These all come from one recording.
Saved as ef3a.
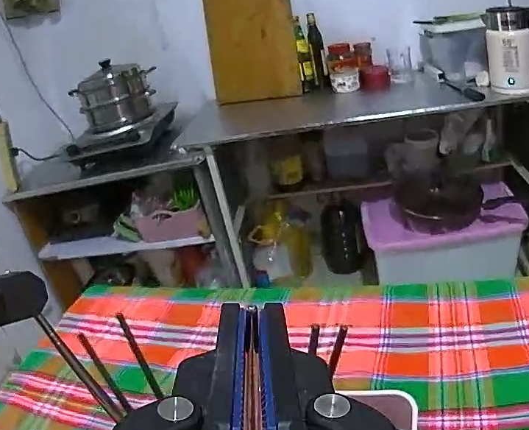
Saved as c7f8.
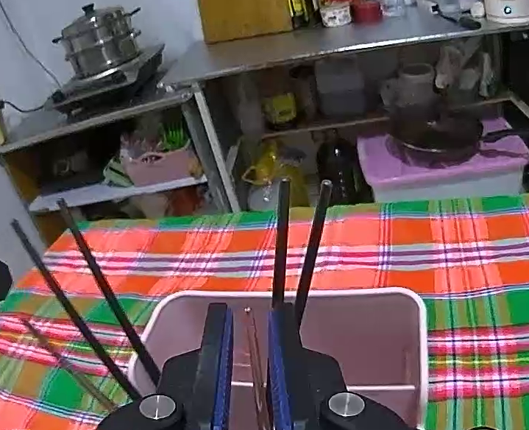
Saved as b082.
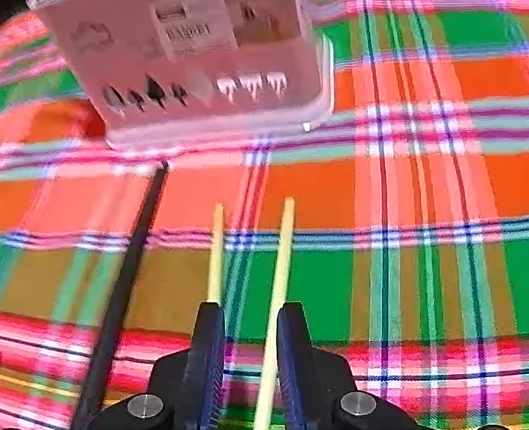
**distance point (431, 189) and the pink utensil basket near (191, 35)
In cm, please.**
roughly 14 cm

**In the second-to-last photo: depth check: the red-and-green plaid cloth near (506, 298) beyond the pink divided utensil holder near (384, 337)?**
Yes.

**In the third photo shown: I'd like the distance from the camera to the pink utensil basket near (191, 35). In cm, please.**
The camera is 21 cm from the pink utensil basket near (191, 35).

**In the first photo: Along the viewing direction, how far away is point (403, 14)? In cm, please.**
146 cm from the camera.

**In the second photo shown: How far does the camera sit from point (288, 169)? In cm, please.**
Roughly 168 cm.

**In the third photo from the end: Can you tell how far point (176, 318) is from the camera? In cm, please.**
The depth is 61 cm.

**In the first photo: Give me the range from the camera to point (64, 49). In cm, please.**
Estimated at 163 cm.

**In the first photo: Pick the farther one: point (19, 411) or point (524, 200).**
point (524, 200)

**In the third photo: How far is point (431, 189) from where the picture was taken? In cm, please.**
About 20 cm from the camera.

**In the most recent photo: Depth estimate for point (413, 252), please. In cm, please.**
18 cm from the camera.

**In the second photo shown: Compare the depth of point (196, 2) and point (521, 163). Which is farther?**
Looks like point (196, 2).

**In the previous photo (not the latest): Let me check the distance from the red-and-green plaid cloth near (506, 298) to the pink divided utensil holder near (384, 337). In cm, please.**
roughly 19 cm

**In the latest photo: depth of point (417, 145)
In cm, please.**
It's about 22 cm away.

